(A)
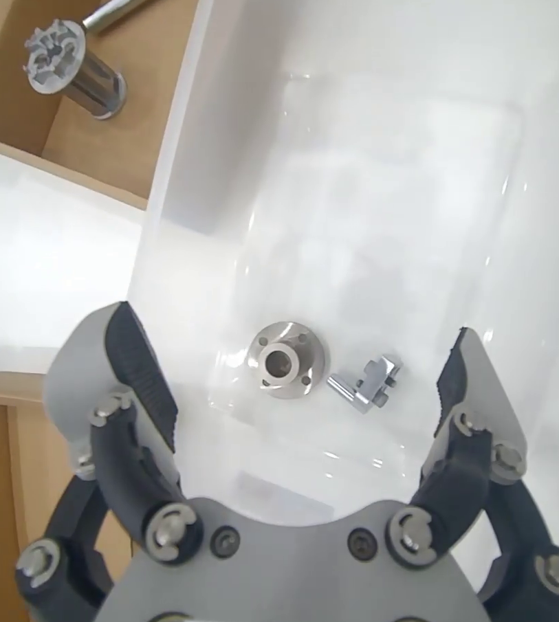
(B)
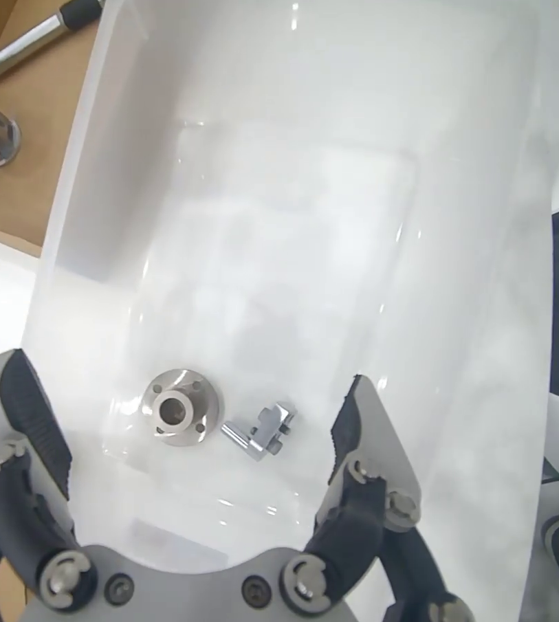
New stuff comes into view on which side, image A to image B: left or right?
right

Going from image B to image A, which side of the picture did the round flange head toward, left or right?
right

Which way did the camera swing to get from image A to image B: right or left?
right

